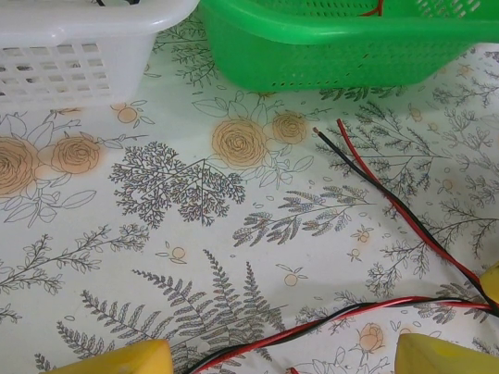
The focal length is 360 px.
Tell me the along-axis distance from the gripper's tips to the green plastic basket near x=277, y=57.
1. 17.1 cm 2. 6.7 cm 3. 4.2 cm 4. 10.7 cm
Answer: 1
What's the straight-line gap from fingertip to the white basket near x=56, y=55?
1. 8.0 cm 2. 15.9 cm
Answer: 2
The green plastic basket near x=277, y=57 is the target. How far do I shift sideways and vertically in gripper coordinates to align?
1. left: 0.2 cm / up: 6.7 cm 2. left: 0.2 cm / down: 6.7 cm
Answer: 1
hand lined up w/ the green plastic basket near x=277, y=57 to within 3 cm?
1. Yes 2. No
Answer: 2
